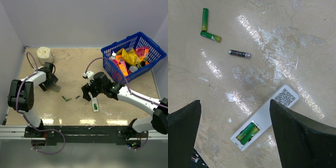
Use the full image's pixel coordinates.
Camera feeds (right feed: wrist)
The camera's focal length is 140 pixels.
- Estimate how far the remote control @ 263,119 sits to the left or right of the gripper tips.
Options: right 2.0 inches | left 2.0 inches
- right 2.0 inches
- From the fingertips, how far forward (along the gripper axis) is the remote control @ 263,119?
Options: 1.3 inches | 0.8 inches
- 1.3 inches
